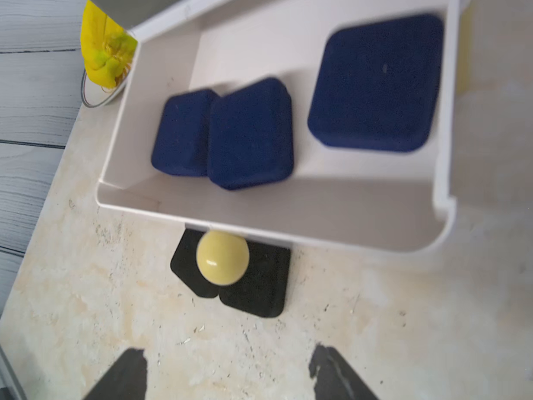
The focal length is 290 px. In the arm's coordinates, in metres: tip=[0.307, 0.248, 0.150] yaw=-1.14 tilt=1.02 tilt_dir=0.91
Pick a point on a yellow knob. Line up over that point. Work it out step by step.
Yellow knob: pixel (222, 257)
Spot straight below the gripper: (354, 333)
Gap right in the image ≈ -0.033 m
Gap up in the image ≈ 0.036 m
Image right, in the arm's axes = (cos(yaw), sin(yaw)) = (cos(-1.14), sin(-1.14)) = (0.418, -0.909)
Image up, in the arm's axes = (-sin(yaw), cos(yaw)) = (0.909, 0.418)
Move = gap right * image right + gap up * image up = -0.033 * (0.418, -0.909) + 0.036 * (0.909, 0.418) = (0.019, 0.045) m
New position = tip + move = (0.307, 0.248) + (0.019, 0.045) = (0.326, 0.293) m
Length of the move = sqrt(0.019^2 + 0.045^2) = 0.049 m
Lined up before the move (within 0.02 m)? 0.049 >= 0.02, so no
